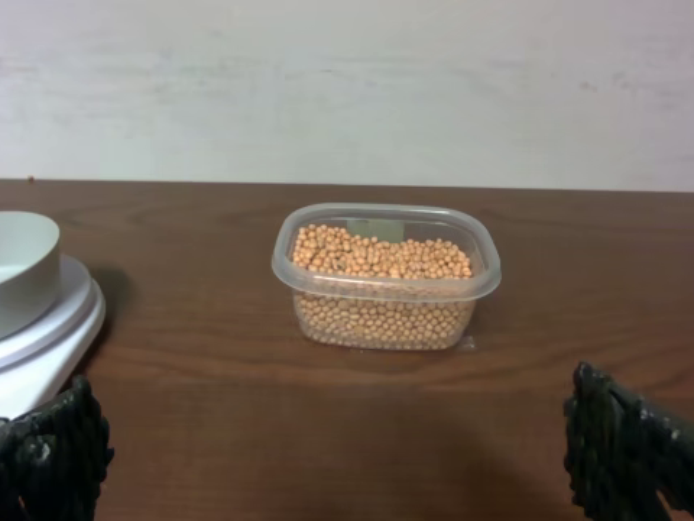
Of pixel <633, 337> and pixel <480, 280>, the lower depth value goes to pixel <480, 280>.
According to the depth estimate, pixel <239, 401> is 30.7 centimetres from the camera.
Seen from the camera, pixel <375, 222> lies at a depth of 39.2 centimetres.
